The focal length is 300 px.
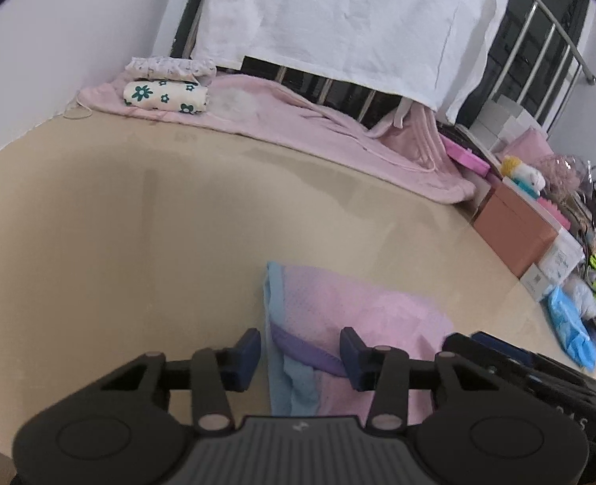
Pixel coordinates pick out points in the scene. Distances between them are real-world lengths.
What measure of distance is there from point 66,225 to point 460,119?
40.30 inches

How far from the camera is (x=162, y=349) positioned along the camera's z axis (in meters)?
0.144

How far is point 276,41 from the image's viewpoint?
1.982 ft

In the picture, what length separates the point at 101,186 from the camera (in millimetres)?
236

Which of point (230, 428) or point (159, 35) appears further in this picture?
point (159, 35)

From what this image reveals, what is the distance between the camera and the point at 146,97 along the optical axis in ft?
1.303

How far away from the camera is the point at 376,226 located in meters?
0.372

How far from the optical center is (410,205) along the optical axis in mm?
507

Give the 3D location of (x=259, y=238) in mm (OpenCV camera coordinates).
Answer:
(-34, -4, 259)

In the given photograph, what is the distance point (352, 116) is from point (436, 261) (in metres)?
0.615

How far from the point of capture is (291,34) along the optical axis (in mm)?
597

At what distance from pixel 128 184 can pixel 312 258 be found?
196 mm

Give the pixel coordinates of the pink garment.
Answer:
(353, 309)

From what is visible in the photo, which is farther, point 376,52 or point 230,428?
point 376,52

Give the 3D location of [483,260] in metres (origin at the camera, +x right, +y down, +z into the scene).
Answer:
(0.332, 0.026, 0.454)

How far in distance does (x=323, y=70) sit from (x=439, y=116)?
358mm

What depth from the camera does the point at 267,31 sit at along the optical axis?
23.02 inches
